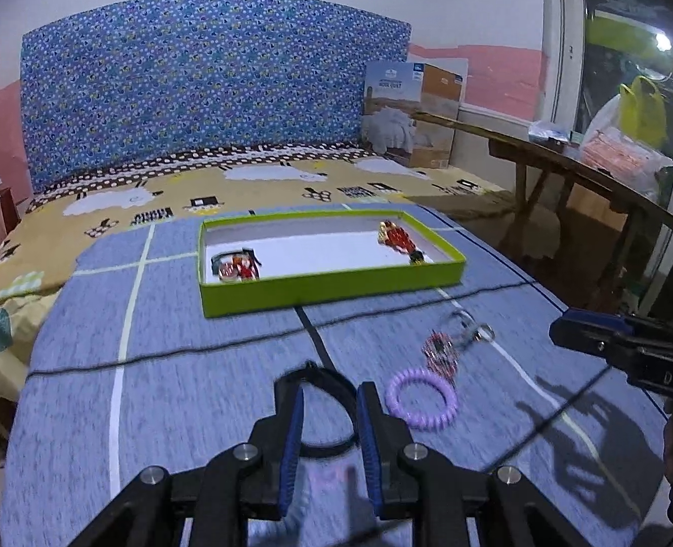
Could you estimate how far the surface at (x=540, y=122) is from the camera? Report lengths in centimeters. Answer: 78
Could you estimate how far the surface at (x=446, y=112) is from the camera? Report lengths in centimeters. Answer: 129
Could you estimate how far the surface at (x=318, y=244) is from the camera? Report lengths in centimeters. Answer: 39
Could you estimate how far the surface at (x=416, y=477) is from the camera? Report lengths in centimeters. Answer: 6
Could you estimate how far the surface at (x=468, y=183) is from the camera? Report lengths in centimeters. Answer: 121
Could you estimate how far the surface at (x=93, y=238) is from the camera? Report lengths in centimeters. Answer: 51
